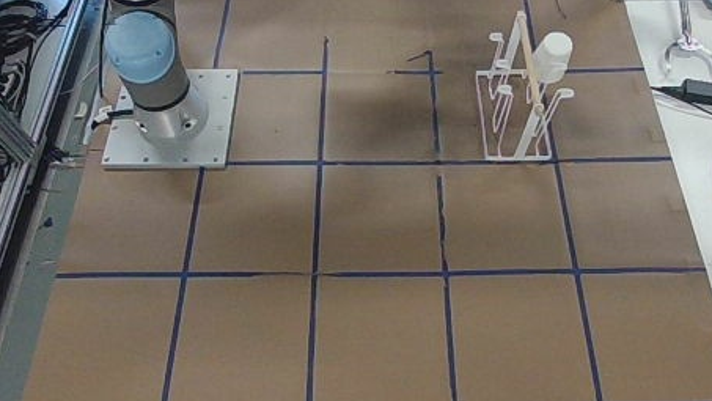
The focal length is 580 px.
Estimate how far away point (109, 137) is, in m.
1.202
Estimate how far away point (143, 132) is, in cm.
118.9
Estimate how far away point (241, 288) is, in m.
1.051
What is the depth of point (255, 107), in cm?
125.5
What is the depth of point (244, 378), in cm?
97.5
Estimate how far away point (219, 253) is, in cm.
108.5
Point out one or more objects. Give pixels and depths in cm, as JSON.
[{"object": "reacher grabber tool", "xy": [687, 44], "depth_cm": 141.2}]
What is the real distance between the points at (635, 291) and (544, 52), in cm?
48.1
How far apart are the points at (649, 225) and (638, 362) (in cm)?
26.7
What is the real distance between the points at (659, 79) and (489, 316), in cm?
76.1
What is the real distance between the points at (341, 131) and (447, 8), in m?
0.434
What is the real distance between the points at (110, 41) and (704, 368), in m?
1.166
